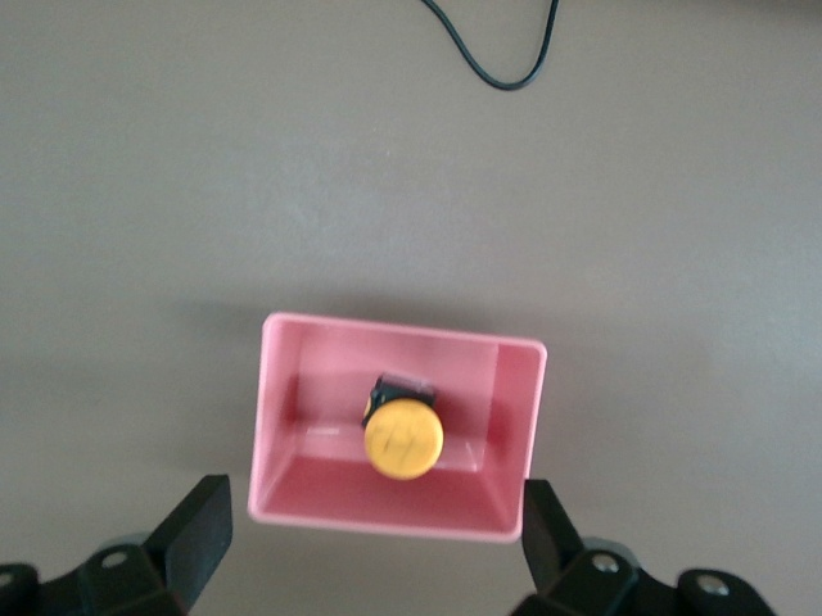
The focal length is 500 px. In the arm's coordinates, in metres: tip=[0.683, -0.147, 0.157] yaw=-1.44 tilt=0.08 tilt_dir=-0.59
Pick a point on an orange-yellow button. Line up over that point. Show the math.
Orange-yellow button: at (402, 439)
Going straight down, the gripper lands at: (382, 422)
Offset right in the image ≈ 0.010 m
Offset up in the image ≈ -0.008 m
Image right, in the arm's axes = (cos(yaw), sin(yaw)) = (cos(-1.44), sin(-1.44)) = (0.130, -0.991)
Image up, in the arm's axes = (-sin(yaw), cos(yaw)) = (0.991, 0.130)
Move = offset right × image right + offset up × image up = 0.010 × (0.130, -0.991) + (-0.008) × (0.991, 0.130) = (-0.007, -0.011) m
Target = tip + move = (0.683, -0.147) + (-0.007, -0.011) = (0.676, -0.158) m
Distance to move = √((-0.007)² + (-0.011)²) = 0.013 m
Already lined up (within 0.02 m)? 0.013 < 0.02, so yes
